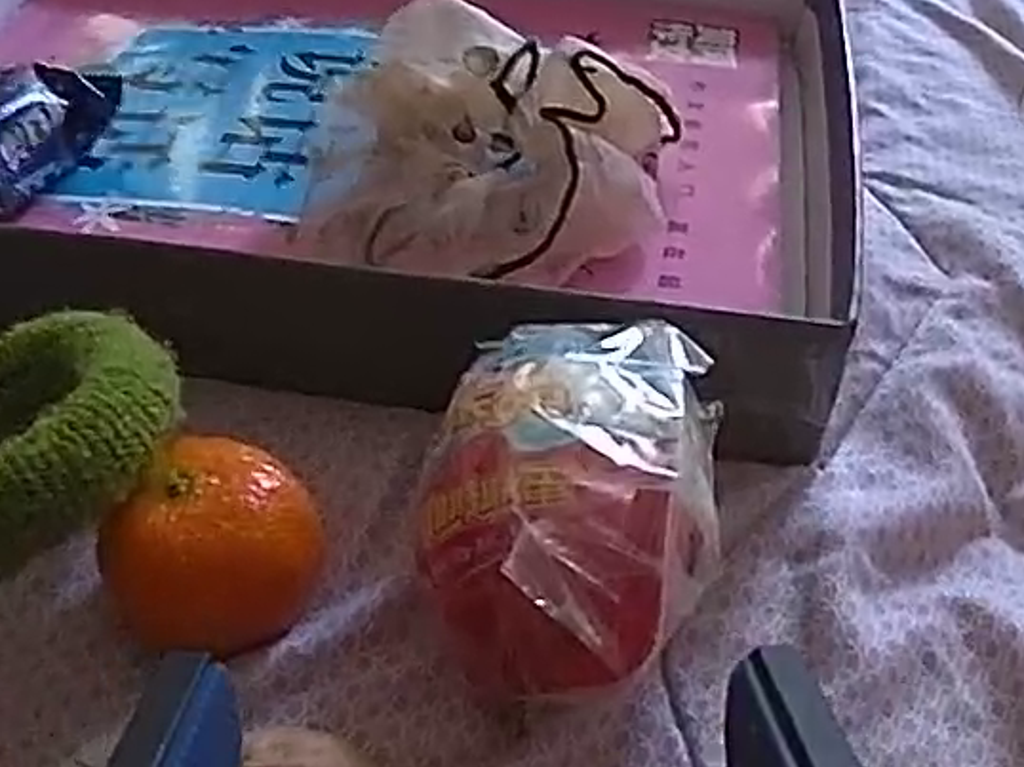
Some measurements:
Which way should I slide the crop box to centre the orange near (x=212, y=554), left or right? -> left
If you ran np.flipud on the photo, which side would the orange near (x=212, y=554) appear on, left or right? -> left
